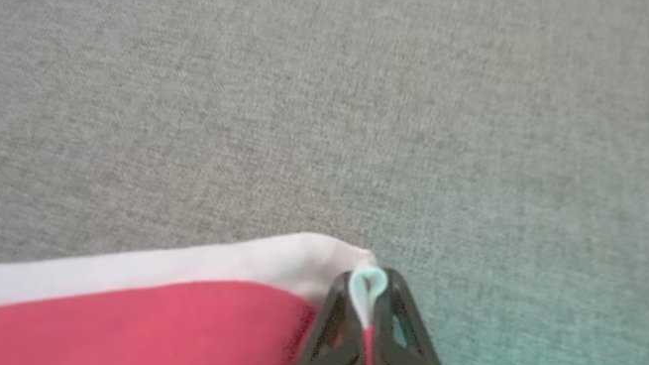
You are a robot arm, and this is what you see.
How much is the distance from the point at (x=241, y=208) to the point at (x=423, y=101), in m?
~0.068 metres
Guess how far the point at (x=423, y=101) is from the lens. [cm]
About 15.9 centimetres from the camera.
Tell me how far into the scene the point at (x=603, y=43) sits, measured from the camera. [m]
Roughly 0.174 metres.
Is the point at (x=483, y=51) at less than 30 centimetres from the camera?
yes
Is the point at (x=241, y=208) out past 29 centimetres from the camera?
no
